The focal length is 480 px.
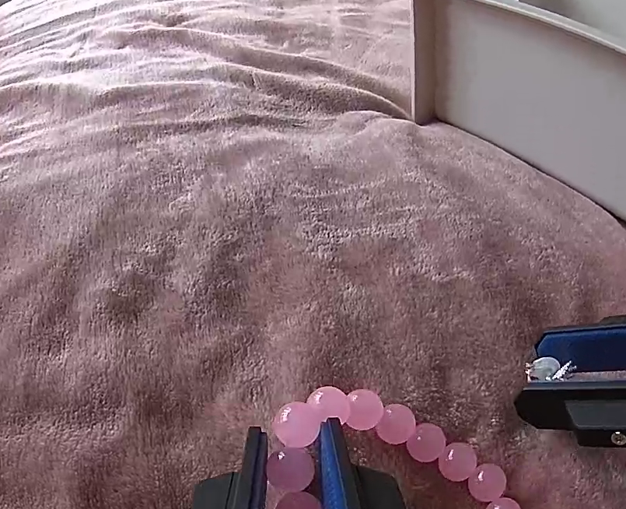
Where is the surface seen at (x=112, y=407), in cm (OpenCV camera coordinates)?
(-6.6, 4.9, 14.2)

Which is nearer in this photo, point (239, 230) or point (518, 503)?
point (518, 503)

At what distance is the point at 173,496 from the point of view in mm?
124

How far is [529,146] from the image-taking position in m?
0.265

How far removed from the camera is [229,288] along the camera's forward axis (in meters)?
0.180

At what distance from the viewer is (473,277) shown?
7.40 inches

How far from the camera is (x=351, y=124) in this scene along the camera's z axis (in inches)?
11.06

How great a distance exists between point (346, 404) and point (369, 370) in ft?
0.087

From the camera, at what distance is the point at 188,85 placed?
30.2 centimetres

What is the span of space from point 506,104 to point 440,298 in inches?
5.87

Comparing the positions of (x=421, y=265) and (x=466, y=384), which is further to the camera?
(x=421, y=265)

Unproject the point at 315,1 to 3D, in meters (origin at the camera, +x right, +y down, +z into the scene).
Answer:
(0.006, -0.282, 0.479)

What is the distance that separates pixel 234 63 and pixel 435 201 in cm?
20.8

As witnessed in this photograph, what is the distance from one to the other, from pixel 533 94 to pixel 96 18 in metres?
0.445

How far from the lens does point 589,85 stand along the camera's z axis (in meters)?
0.205

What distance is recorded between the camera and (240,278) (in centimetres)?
18.4

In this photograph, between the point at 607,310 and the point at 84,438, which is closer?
the point at 84,438
